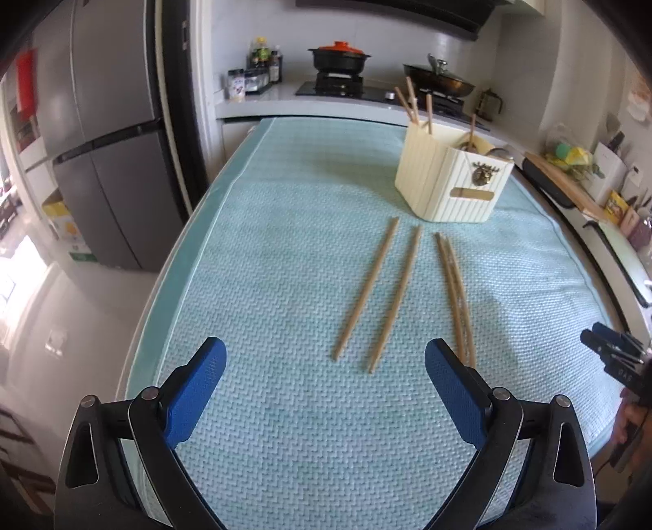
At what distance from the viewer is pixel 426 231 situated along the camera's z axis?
13.74 inches

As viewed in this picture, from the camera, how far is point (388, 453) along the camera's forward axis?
0.523 ft

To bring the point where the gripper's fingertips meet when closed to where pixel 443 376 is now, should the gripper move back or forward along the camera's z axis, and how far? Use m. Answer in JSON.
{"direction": "back", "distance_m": 0.040}

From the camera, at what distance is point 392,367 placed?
21.3 centimetres

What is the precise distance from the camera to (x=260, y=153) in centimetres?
48.4

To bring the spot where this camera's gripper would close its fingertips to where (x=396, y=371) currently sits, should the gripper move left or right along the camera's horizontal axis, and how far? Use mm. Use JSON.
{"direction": "right", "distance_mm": 67}

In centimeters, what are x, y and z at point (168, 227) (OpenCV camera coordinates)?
(-66.5, -18.3, 92.5)

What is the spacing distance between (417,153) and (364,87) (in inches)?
36.16

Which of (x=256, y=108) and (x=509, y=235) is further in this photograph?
(x=256, y=108)

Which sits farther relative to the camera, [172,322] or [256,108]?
[256,108]

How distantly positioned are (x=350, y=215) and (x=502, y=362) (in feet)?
0.92

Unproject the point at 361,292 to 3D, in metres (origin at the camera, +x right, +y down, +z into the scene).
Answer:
(0.041, 0.024, 0.269)

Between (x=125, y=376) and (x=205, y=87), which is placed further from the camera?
(x=205, y=87)

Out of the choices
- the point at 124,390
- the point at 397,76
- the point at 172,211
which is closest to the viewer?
the point at 124,390

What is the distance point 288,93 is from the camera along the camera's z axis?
2.355 ft

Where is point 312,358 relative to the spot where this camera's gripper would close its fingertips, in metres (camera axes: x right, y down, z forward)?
(-0.010, 0.044, 0.085)

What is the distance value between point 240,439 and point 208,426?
0.096 feet

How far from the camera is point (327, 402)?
0.19 meters

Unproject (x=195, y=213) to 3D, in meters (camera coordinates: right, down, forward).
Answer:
(-0.199, -0.088, 0.349)

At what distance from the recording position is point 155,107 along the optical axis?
1.795 feet

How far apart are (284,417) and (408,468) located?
0.370ft

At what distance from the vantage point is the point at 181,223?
0.91 m

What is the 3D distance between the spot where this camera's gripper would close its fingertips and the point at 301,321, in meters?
0.11

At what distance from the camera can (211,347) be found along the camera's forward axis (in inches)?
3.97

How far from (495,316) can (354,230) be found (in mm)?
215

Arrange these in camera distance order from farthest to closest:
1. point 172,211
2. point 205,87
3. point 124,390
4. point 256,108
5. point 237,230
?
1. point 172,211
2. point 256,108
3. point 205,87
4. point 237,230
5. point 124,390

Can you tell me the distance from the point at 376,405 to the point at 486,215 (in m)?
0.36
